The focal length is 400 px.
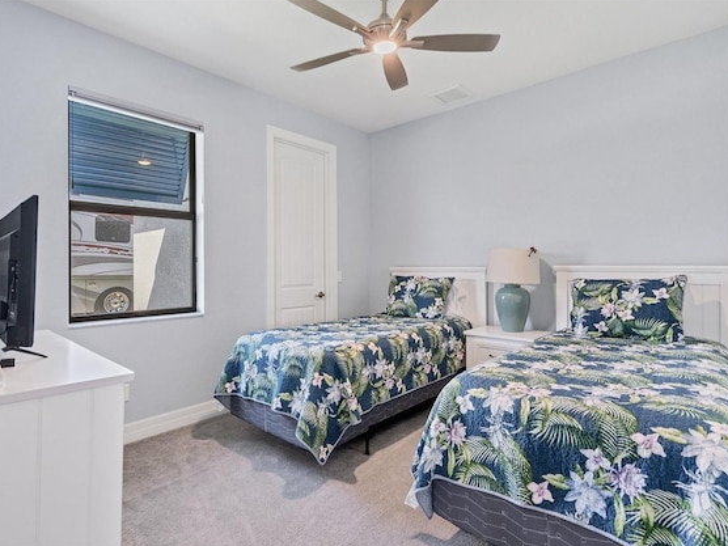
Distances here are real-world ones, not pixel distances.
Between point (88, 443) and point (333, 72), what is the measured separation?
9.81 ft

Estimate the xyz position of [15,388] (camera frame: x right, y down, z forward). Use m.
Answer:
(-0.96, 0.32, 1.11)

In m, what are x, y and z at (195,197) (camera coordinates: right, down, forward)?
(-1.33, -0.60, 3.17)

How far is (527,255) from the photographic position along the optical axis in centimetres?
319

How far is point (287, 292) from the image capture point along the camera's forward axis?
3765 mm

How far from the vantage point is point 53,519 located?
109 cm

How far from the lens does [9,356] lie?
1.54m

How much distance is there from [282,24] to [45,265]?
2080mm

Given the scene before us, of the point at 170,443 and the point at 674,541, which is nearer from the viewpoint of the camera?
the point at 674,541

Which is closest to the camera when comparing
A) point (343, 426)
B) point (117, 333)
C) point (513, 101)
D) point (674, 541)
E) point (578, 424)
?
point (674, 541)

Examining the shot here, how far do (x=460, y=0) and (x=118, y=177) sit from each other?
8.30ft

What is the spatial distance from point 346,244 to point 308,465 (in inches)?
97.3

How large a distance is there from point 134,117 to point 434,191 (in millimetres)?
2676

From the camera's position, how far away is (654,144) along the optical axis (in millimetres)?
2863

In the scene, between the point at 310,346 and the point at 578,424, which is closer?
the point at 578,424

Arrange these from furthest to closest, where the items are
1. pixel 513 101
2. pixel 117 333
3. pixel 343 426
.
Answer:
pixel 513 101, pixel 117 333, pixel 343 426

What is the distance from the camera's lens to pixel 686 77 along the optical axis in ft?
9.01

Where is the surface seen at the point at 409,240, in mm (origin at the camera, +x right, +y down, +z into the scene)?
(489, -353, 4323)

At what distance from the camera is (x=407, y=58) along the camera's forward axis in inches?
118

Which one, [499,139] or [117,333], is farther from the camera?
[499,139]

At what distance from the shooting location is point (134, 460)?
246 cm

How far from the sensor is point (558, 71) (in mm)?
3187

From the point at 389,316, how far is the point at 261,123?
6.90 feet
